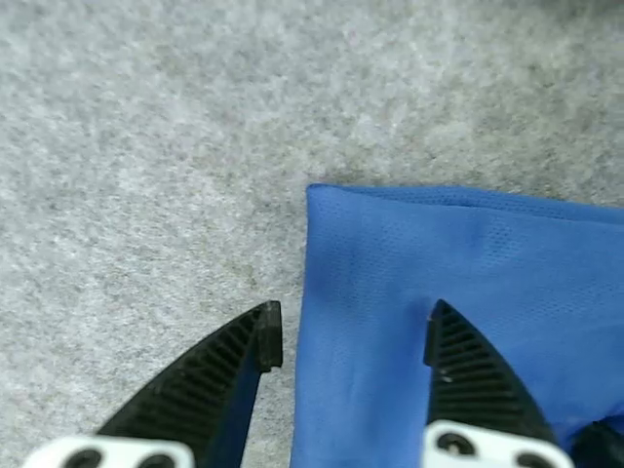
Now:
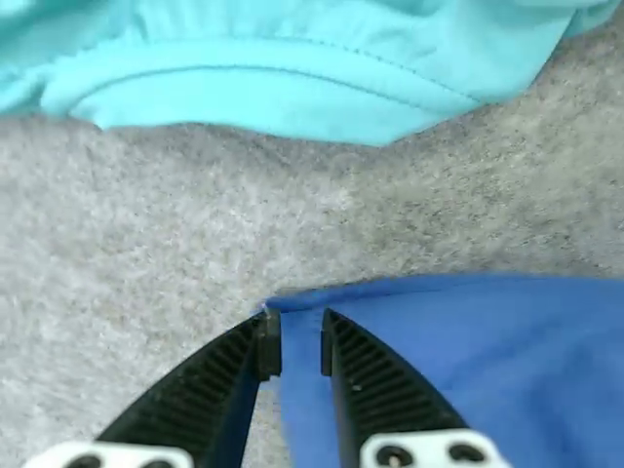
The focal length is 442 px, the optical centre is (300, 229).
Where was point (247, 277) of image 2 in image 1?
[402, 144]
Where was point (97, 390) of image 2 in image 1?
[168, 272]
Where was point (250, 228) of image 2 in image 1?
[429, 74]
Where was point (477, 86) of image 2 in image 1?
out of view
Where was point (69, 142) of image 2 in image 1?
out of view
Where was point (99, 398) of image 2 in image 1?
[169, 283]
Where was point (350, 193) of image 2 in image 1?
[572, 44]
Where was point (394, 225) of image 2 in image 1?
[607, 100]
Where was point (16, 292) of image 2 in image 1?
[94, 119]
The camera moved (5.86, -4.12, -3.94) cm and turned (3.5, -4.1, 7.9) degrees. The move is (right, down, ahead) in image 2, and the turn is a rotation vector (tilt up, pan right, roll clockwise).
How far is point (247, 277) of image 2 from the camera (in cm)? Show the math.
In image 1: (402, 144)
Lens distortion: small
Corrected for the turn = (402, 144) rotated by (-3.5, 4.1, -7.9) degrees = (424, 155)
Parallax in x = 424 - 247 = 177 px
Pixels from centre = 424 - 300 = 124 px
Depth = (focal length * move right - pixels from centre * move ahead) / parallax = (442 * 5.86 - 124 * (-3.94)) / 177 = (2590.12 - (-488.56)) / 177 = 3078.68 / 177 = 17.4 cm
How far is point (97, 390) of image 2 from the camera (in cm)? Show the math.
In image 1: (168, 272)
Lens distortion: small
Corrected for the turn = (168, 272) rotated by (-3.5, 4.1, -7.9) degrees = (210, 314)
Parallax in x = 210 - 97 = 113 px
Pixels from centre = 210 - 300 = -90 px
Depth = (focal length * move right - pixels from centre * move ahead) / parallax = (442 * 5.86 - (-90) * (-3.94)) / 113 = (2590.12 - 354.6) / 113 = 2235.52 / 113 = 19.8 cm
